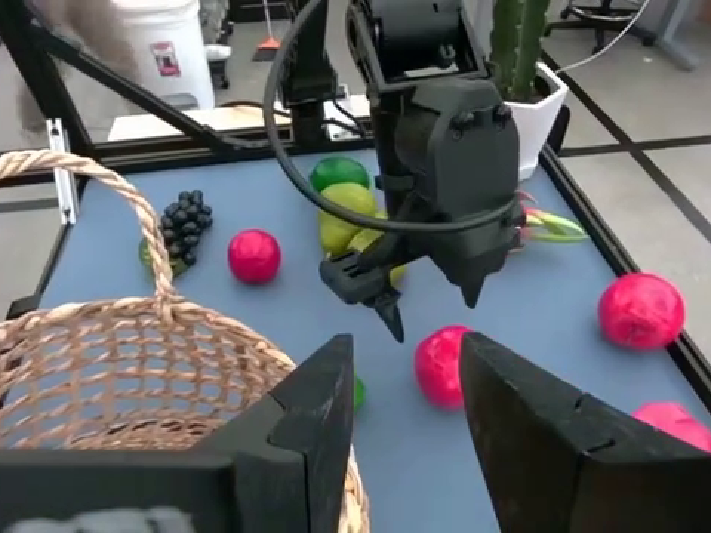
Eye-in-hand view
the round red apple at (x=254, y=245) span across: 6.2 cm.
front-most of the green lime at (x=338, y=169), the round red apple at (x=254, y=245): The round red apple.
